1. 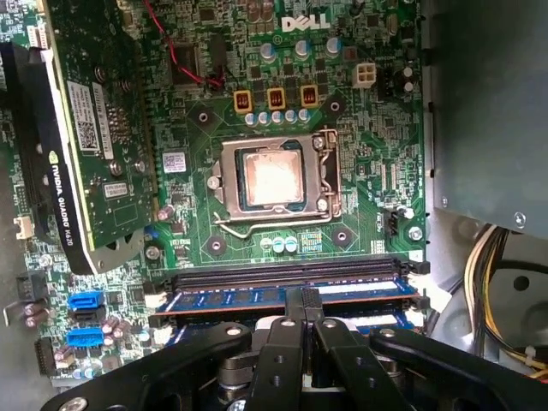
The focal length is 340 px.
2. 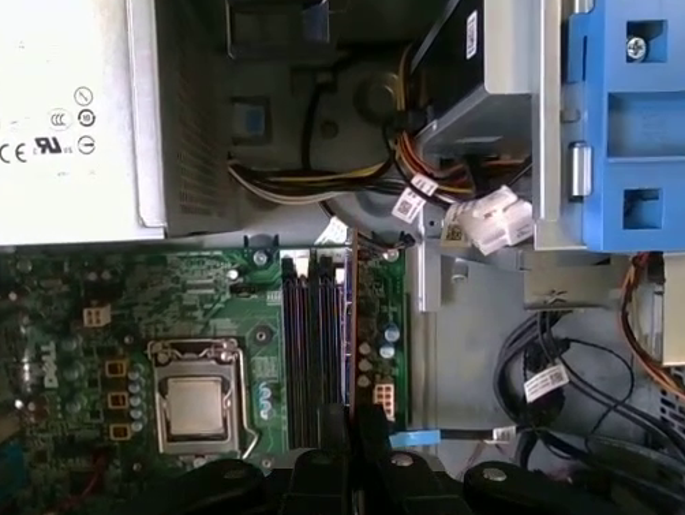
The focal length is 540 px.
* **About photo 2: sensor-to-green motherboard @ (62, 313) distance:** 29.3 cm.
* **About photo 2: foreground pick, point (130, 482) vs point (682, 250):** Point (682, 250).
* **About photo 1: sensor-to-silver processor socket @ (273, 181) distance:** 19.2 cm.
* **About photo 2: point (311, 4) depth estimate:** 15.4 cm.
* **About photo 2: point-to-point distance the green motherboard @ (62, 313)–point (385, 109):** 21.5 cm.
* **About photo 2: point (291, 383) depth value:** 29.8 cm.
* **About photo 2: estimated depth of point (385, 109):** 30.7 cm.
